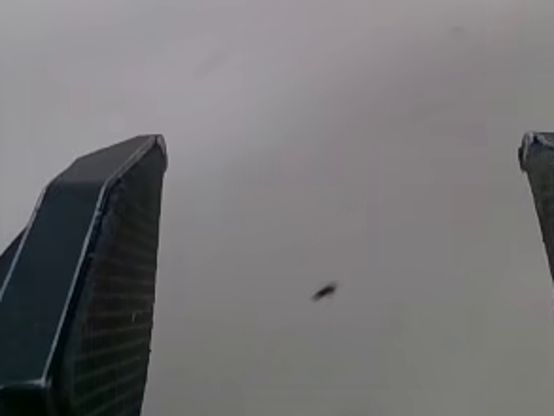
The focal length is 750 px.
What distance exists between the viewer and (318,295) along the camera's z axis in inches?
5.75

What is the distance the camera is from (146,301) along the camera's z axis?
0.09 metres

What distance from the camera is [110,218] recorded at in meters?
0.07

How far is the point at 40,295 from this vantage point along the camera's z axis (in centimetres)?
6.6

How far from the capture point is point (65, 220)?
0.236 ft
